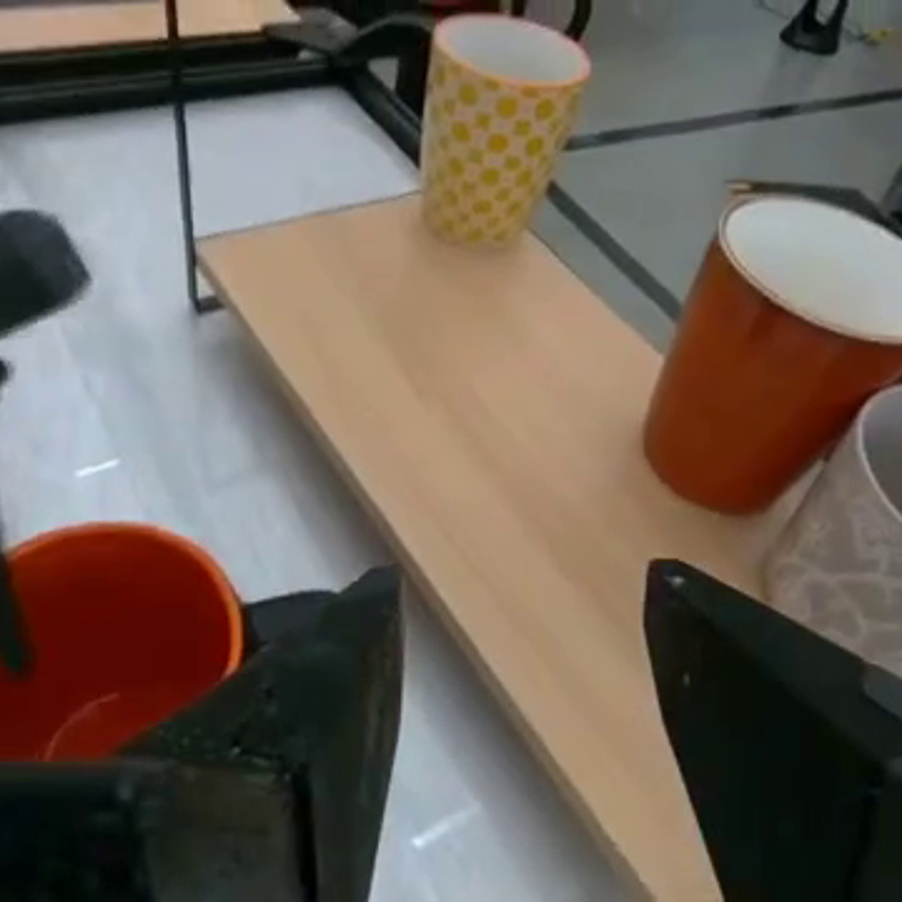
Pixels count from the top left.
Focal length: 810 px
What's the distance from the claw tips to the wooden board @ <464, 372>?
A: 12 in
B: 7 in
Answer: A
The grey patterned mug: still ahead of the fingertips after they advance 2.9 in in the direction they face?
A: Yes
B: No
Answer: A
Is the grey patterned mug right of the gripper or left of it?
A: left
B: right
Answer: B
